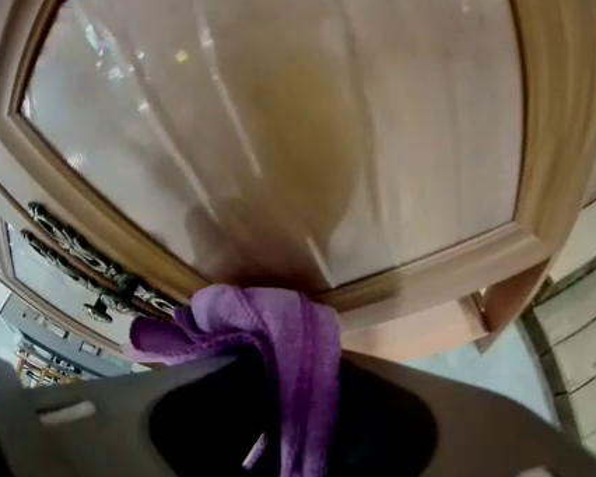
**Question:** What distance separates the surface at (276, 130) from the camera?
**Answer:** Approximately 7.1 centimetres.

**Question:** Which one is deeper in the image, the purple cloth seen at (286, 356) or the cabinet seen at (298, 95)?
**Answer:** The purple cloth.

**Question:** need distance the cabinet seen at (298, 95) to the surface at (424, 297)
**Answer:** Approximately 15.1 centimetres.

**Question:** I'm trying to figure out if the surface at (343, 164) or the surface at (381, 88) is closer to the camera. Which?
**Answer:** The surface at (381, 88).

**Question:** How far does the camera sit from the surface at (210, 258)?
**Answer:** Approximately 11.5 centimetres.

